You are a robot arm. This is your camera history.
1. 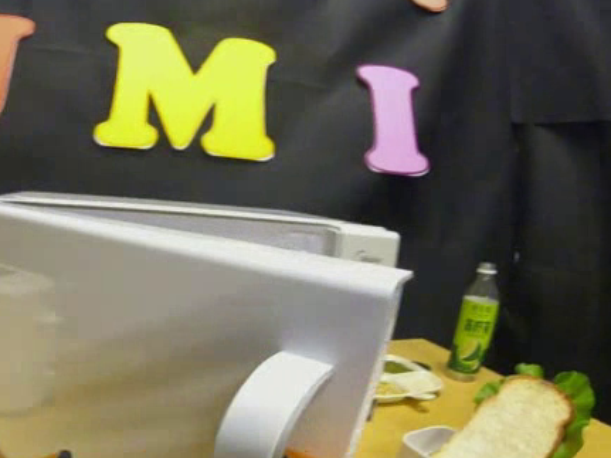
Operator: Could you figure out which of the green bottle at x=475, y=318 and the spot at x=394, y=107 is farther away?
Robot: The spot at x=394, y=107 lies farther out.
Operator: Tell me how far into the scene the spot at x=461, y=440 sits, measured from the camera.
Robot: I'd say 14.4 inches.
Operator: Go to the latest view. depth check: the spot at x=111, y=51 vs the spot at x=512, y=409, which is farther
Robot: The spot at x=111, y=51, by depth.
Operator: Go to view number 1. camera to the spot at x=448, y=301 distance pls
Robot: The camera is 40.3 inches from the spot at x=448, y=301.
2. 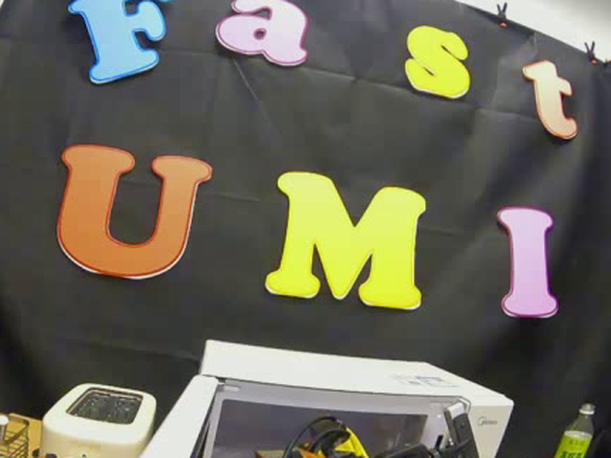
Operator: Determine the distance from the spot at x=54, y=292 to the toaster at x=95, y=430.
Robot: I get 18.6 inches.
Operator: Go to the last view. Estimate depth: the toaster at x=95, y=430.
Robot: 15.6 inches, roughly.
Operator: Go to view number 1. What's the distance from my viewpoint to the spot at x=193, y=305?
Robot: I'd say 6.1 inches.
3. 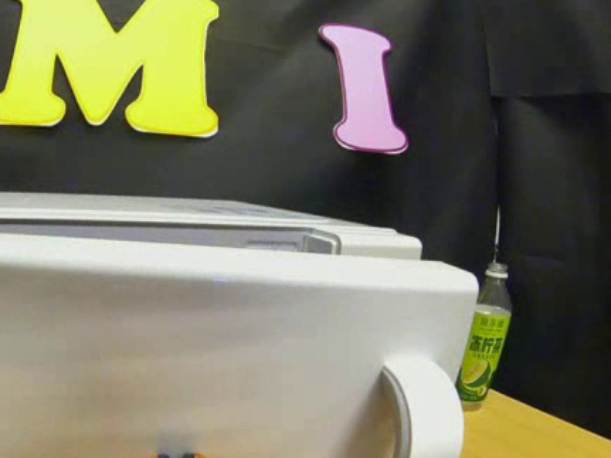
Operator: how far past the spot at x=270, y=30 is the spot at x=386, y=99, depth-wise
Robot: By about 4.3 inches.
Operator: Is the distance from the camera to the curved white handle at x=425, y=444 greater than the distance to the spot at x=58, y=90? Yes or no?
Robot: No
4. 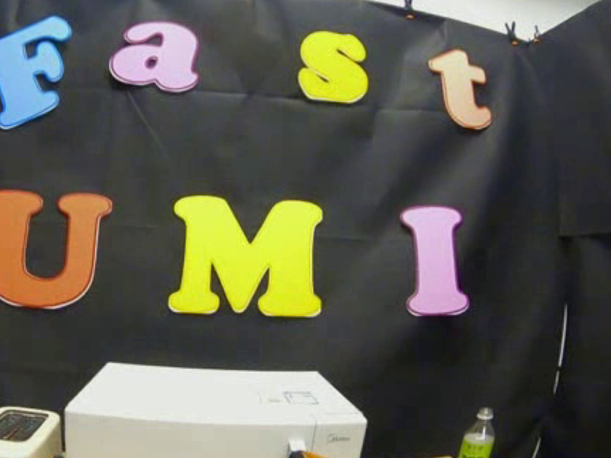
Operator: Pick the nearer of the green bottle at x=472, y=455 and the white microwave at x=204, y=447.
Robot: The white microwave, I think.
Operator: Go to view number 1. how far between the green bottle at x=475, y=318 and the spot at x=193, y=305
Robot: About 23.4 inches.
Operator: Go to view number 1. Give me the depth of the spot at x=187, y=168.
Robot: 31.6 inches, roughly.
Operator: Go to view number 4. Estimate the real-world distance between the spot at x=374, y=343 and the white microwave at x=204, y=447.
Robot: roughly 22.5 inches
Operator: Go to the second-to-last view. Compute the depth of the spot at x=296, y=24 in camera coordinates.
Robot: Somewhere near 29.2 inches.
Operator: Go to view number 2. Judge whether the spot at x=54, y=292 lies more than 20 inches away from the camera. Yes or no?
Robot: Yes
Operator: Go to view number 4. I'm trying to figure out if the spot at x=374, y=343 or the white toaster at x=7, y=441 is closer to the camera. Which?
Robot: I'd say the white toaster at x=7, y=441.
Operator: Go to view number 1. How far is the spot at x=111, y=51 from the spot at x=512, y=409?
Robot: Somewhere around 33.4 inches.
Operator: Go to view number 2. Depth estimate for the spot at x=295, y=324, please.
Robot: 35.4 inches from the camera.
